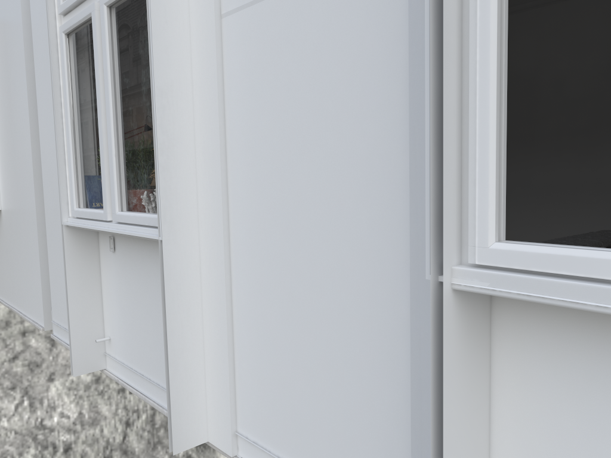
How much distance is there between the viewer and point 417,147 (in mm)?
1189

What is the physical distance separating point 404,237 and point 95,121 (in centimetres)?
168

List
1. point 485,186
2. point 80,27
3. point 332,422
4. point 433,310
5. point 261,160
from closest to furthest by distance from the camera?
1. point 485,186
2. point 433,310
3. point 332,422
4. point 261,160
5. point 80,27

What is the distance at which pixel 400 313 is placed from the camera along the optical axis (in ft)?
4.28

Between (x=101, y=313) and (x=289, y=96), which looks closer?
(x=289, y=96)

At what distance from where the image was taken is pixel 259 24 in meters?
1.63

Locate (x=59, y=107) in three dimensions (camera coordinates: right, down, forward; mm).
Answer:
(-1212, -590, 2612)

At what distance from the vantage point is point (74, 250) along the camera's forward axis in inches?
106

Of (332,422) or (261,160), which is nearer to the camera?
(332,422)

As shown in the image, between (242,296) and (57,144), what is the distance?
4.73 feet

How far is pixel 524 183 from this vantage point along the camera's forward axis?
5.90m

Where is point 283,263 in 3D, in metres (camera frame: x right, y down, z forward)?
(-0.07, 0.11, 1.63)

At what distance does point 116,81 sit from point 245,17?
2.53 ft

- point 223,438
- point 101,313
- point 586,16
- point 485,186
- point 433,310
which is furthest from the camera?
point 586,16

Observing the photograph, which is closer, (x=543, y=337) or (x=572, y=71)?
(x=543, y=337)

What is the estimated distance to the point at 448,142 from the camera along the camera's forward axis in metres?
0.98

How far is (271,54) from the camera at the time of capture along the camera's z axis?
1.59 m

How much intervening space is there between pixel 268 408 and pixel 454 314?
37.0 inches

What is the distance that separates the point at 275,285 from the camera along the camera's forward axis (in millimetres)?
1671

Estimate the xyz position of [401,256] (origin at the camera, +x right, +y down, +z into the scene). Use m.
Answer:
(0.23, 0.07, 1.29)

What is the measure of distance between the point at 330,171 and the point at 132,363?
5.48ft

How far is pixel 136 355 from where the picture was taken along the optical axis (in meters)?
2.53

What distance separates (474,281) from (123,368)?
85.6 inches
